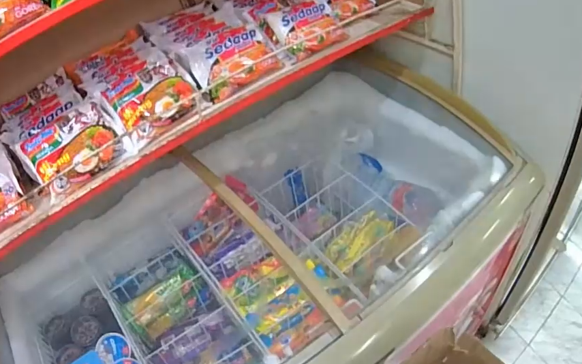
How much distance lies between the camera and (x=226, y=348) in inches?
30.02

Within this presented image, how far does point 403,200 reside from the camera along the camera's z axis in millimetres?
914

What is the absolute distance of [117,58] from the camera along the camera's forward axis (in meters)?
0.681

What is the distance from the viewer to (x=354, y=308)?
63.3cm

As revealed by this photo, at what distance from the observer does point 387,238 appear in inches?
35.79

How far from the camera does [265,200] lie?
99.7 centimetres

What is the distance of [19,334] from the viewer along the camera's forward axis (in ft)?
2.205

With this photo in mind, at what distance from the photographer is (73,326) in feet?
2.740

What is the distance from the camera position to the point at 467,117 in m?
0.879
